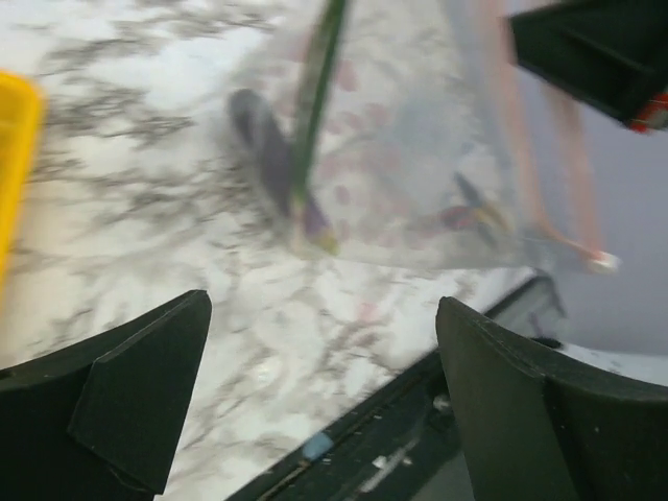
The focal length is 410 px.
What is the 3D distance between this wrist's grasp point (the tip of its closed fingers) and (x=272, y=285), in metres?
0.33

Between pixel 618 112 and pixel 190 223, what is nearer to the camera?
pixel 618 112

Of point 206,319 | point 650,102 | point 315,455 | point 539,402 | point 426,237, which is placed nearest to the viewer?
point 539,402

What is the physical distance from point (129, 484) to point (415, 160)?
599mm

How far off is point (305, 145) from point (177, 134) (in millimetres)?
193

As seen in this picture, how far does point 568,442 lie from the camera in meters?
0.06

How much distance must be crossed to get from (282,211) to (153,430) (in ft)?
1.26

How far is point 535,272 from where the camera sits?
803 mm

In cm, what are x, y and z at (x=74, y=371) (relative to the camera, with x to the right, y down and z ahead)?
(-5.0, 2.2, 7.7)

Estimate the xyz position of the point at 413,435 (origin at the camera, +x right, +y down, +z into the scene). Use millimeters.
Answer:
(104, 244, 551)

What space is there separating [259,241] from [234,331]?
105 millimetres

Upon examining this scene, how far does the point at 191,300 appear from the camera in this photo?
0.13 metres

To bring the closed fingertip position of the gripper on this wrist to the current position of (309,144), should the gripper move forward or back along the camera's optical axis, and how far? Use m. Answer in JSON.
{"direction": "forward", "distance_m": 0.166}

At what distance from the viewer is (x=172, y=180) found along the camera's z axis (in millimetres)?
424

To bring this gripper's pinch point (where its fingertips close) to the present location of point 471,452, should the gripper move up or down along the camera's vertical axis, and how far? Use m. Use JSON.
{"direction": "down", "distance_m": 0.035}

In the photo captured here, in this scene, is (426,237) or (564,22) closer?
(564,22)

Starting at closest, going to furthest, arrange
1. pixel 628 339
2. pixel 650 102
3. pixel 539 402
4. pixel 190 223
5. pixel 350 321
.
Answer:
pixel 539 402 → pixel 650 102 → pixel 190 223 → pixel 350 321 → pixel 628 339

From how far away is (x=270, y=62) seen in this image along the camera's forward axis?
0.52 meters

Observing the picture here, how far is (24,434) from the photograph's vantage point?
0.06m

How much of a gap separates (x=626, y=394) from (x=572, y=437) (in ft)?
0.04

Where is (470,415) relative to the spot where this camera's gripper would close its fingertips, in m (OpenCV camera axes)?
(0.043, 0.025, -0.038)

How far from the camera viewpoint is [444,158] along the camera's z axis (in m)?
0.68

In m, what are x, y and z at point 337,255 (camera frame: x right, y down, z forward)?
(0.001, 0.000, 0.530)

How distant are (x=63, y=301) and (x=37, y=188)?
102mm

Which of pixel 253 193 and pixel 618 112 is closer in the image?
pixel 618 112

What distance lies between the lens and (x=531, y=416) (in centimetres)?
7.6

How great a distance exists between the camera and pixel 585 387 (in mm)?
69
